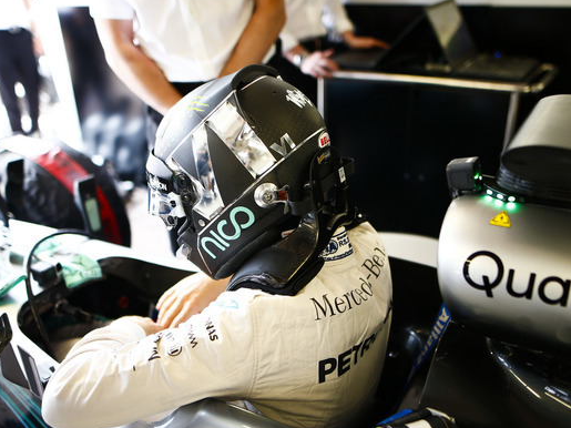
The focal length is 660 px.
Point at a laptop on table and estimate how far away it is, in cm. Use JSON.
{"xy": [468, 50], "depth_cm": 223.2}
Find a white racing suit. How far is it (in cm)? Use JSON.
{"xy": [245, 353], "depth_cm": 80.7}
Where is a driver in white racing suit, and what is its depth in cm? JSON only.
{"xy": [265, 268], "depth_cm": 87.5}
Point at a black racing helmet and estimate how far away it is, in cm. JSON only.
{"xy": [240, 167], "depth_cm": 89.7}
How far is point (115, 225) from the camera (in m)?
1.744
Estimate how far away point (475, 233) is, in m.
0.784
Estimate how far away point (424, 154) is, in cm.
227.1
